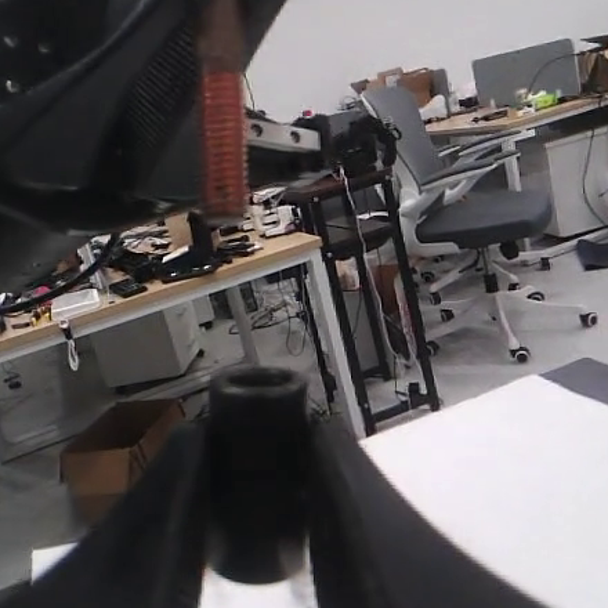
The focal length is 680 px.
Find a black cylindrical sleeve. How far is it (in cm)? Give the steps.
Location: (257, 460)
Edges: (258, 366), (258, 585)
Apparent size = 585 - 366 = 219 px
Actual size: about 3.5 cm
Depth = focal length * actual size / apparent size = 680 * 3.5 / 219 = 10.9 cm
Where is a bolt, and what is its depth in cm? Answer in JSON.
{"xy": [223, 137], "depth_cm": 13.6}
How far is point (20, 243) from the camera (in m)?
0.215
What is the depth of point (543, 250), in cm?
340.0
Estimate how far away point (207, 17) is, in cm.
13.5
